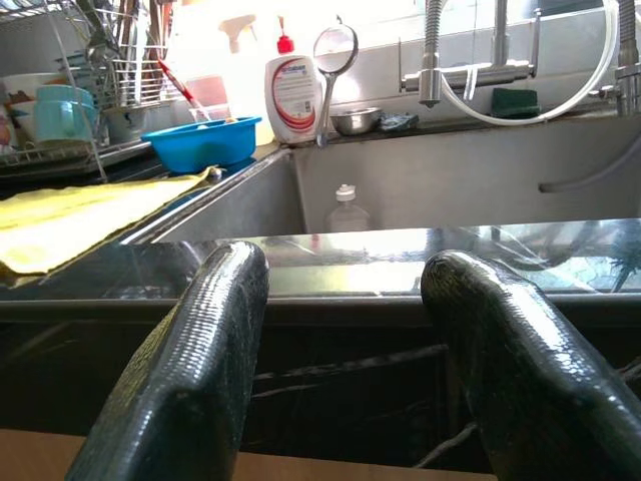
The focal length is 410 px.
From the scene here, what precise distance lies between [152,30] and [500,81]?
53.3 centimetres

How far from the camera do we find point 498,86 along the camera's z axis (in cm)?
61.2

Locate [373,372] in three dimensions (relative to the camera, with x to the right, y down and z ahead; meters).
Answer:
(0.022, 0.062, 0.192)

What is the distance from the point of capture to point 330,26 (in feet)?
2.08

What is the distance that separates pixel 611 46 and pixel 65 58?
748 mm

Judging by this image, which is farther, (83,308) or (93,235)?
(93,235)

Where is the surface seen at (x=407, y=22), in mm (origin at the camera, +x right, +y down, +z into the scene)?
(139, -374, 687)

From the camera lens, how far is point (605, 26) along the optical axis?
55.0 cm

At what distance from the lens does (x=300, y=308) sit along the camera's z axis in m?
0.18

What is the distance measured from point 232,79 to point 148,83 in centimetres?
13.1

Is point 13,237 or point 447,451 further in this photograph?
point 13,237

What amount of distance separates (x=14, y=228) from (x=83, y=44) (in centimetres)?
32.7

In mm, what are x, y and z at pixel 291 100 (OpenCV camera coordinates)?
(-53, -219, 630)

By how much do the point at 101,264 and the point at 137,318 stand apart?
3.17 inches

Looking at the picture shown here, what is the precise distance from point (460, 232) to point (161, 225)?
9.54 inches

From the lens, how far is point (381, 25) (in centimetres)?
68.6

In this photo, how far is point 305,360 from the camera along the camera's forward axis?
0.645 ft

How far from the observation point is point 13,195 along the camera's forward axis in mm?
577

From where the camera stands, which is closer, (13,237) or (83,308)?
(83,308)

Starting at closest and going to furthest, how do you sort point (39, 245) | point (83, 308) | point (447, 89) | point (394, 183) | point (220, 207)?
point (83, 308)
point (39, 245)
point (220, 207)
point (447, 89)
point (394, 183)

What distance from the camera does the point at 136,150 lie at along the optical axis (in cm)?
68.2

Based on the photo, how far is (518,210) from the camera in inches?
24.55

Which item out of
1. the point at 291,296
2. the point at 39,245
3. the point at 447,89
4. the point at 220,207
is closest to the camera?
the point at 291,296
